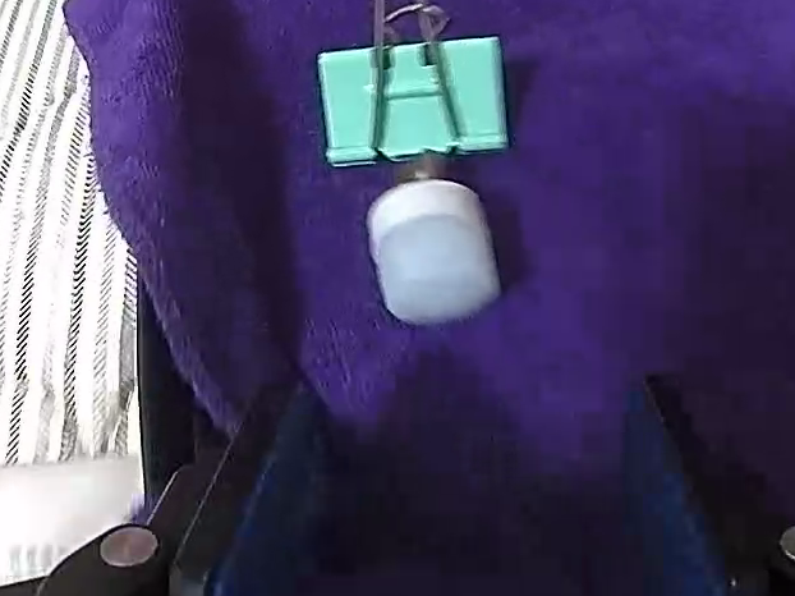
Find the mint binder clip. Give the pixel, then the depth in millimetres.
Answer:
(412,106), 182 mm
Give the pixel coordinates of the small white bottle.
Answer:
(435,252)
